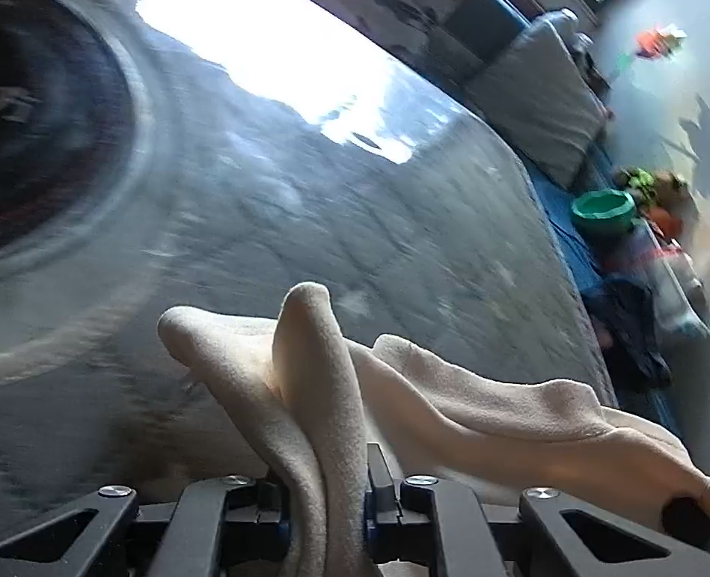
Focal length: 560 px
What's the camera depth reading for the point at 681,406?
Roughly 1823 mm
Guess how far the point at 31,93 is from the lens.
Roughly 231 mm
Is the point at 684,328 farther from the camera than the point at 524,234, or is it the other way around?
The point at 684,328
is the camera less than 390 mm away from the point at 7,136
Yes
